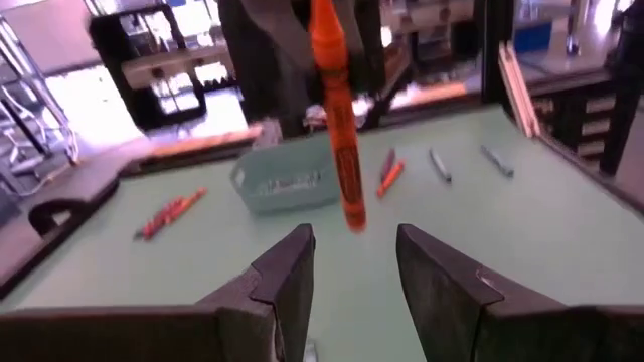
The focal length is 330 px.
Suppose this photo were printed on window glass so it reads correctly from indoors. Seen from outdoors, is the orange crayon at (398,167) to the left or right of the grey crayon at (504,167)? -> right
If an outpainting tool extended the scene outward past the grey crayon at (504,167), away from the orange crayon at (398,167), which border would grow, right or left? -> right
